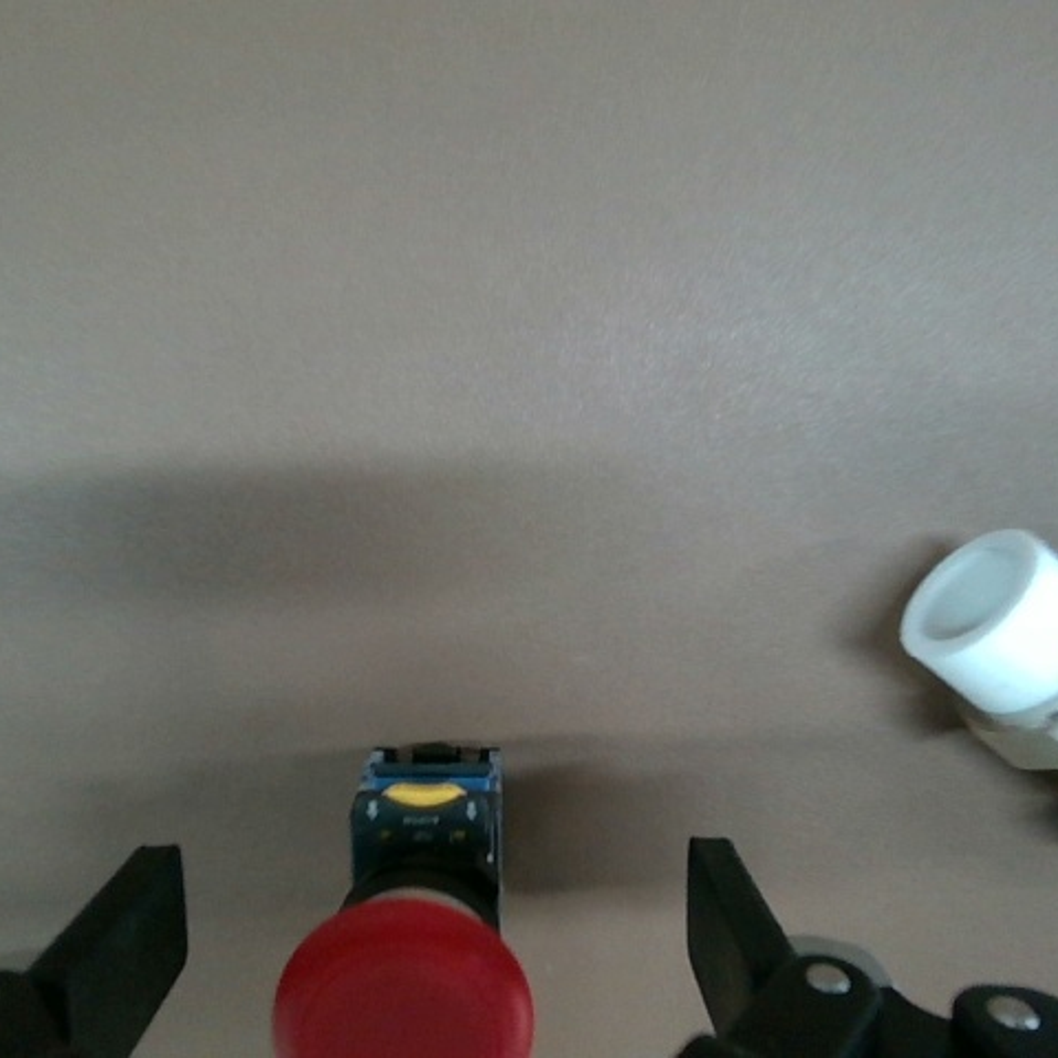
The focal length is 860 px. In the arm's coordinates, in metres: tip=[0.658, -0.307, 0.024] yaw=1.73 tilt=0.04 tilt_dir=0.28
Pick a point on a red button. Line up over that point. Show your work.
Red button: at (406, 1003)
Spot straight below the gripper: (440, 861)
Offset right in the picture ≈ -0.003 m
Offset up in the picture ≈ -0.001 m
Picture right, in the arm's axes = (cos(yaw), sin(yaw)) = (cos(1.73), sin(1.73)) = (-0.159, 0.987)
Picture up, in the arm's axes = (-sin(yaw), cos(yaw)) = (-0.987, -0.159)
Move = offset right × picture right + offset up × picture up = -0.003 × (-0.159, 0.987) + (-0.001) × (-0.987, -0.159) = (0.001, -0.003) m
Target = tip + move = (0.658, -0.307) + (0.001, -0.003) = (0.659, -0.310) m
Length of the move = √(0.001² + (-0.003)²) = 0.003 m
Lined up to begin with (within 0.02 m)? 0.003 < 0.02, so yes
